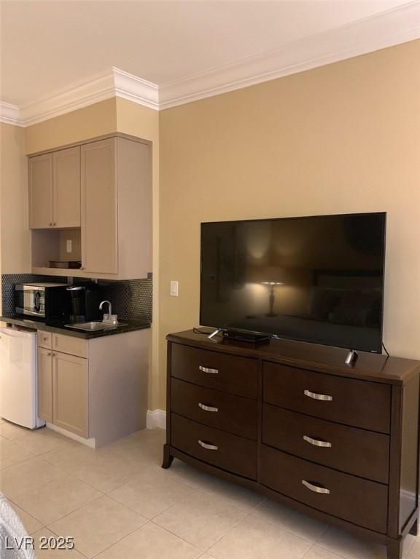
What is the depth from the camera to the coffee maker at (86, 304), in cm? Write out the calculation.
Edge pixels: (84, 281), (84, 321)
Real span parallel to the image plane ≈ 34.8 cm
Span in the image = 321 − 281 = 40 px
Focal length ≈ 430 px
Depth = focal length × real span / span in the image = 430 × 34.8 / 40 = 374.1 cm
